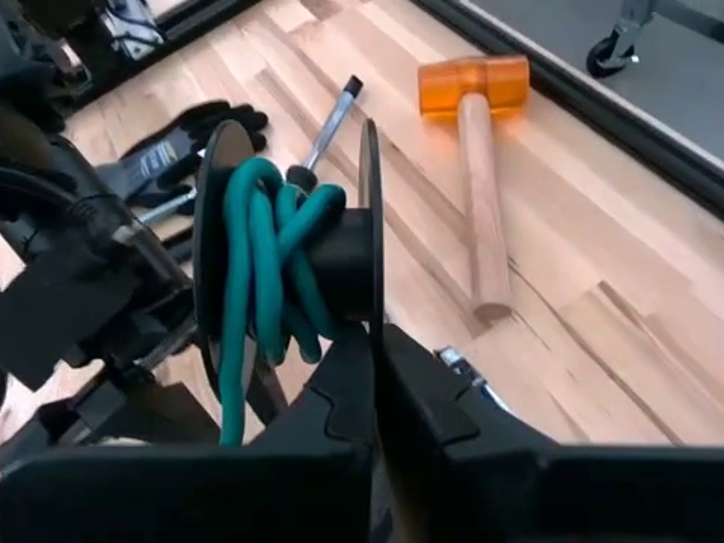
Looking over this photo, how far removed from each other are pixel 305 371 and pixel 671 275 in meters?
0.280

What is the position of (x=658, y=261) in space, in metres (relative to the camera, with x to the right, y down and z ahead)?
(0.218, -0.007, 0.378)

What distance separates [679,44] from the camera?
1.498 metres

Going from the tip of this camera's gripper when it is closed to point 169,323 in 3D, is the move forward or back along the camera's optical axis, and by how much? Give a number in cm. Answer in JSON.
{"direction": "forward", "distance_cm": 11.3}

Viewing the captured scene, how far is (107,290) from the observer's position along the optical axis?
0.189m

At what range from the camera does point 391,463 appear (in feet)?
0.283

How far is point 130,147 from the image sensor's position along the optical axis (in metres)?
0.579

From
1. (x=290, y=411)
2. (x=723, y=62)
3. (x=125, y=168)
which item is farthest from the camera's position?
(x=723, y=62)

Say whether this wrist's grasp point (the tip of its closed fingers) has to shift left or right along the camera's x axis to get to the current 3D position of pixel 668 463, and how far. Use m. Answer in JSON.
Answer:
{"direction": "right", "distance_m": 0.020}

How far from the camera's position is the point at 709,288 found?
0.361m

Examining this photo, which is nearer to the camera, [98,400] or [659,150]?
[98,400]

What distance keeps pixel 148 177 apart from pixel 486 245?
362 mm

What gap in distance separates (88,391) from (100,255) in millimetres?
70

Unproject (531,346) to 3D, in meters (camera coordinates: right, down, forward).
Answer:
(0.122, 0.054, 0.366)

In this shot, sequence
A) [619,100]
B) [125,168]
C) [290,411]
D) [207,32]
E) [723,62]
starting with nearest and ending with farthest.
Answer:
1. [290,411]
2. [619,100]
3. [125,168]
4. [207,32]
5. [723,62]

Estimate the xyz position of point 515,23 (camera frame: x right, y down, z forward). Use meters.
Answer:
(0.511, -0.836, 1.676)

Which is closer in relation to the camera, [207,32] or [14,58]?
[14,58]

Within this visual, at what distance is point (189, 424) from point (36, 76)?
0.598 ft

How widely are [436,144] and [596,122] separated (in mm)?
139

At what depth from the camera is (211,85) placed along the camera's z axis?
23.74 inches

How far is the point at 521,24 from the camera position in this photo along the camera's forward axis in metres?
1.669

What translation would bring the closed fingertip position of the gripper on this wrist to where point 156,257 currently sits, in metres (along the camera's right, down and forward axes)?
(-0.098, -0.024, 0.112)

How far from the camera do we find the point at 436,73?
458mm

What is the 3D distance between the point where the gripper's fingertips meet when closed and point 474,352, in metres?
0.277

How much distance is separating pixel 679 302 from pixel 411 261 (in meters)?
0.193

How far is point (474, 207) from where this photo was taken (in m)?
0.404
